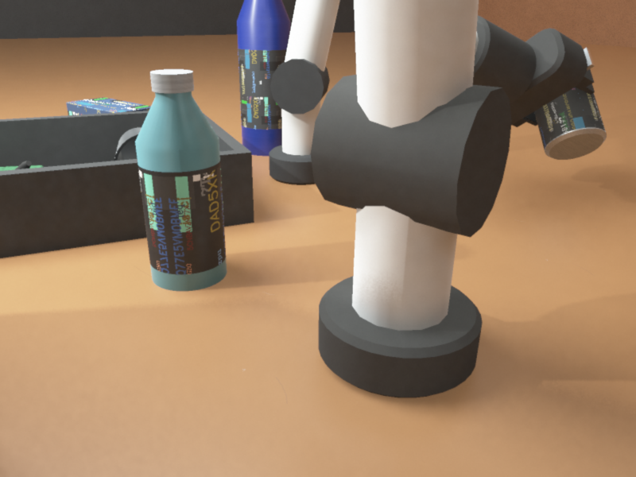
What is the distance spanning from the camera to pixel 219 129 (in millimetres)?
628

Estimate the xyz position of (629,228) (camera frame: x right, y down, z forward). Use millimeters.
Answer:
(324, -10, 565)

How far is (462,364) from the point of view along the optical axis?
0.32 metres

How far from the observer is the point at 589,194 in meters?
0.67

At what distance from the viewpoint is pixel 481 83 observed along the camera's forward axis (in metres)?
0.54

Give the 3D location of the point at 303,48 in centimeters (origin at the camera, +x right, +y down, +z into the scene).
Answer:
(-1.7, -22.1, 63.3)

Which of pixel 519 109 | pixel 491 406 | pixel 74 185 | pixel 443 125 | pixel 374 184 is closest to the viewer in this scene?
pixel 443 125

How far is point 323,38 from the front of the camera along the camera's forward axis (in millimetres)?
632

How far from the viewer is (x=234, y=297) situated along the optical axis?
0.42m

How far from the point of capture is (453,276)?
0.46 m

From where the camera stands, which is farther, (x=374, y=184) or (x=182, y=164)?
(x=182, y=164)

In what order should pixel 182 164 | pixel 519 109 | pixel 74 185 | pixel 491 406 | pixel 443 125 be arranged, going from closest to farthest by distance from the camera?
pixel 443 125, pixel 491 406, pixel 182 164, pixel 74 185, pixel 519 109

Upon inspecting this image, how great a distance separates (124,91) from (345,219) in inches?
39.90

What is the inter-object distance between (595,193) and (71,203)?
1.943 feet

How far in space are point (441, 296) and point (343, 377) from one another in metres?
0.07

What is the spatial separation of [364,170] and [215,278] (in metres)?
0.20

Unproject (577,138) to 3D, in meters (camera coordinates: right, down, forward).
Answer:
(0.289, -0.111, 0.605)

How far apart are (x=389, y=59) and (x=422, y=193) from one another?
66mm

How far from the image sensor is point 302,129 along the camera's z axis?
671 mm

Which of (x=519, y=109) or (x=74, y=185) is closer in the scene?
(x=74, y=185)

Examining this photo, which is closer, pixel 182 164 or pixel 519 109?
pixel 182 164

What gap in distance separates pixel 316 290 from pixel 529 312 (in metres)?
0.16

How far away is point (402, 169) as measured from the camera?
270 mm
